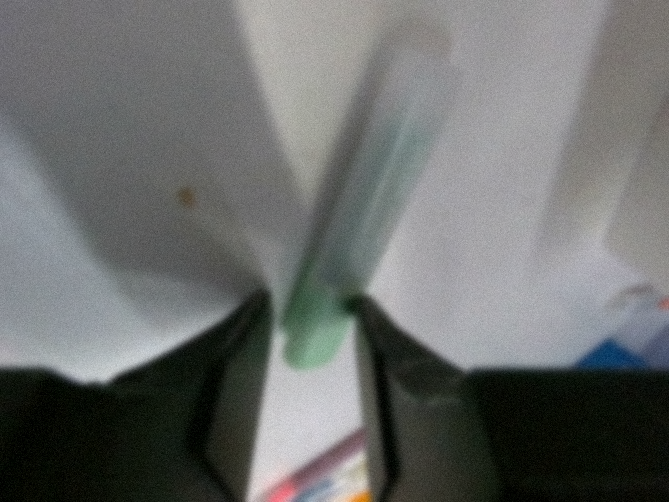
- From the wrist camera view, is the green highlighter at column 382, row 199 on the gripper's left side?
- no
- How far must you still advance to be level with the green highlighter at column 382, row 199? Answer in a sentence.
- Only counting the approach direction, the green highlighter at column 382, row 199 is forward of the fingertip plane by 1.0 centimeters.
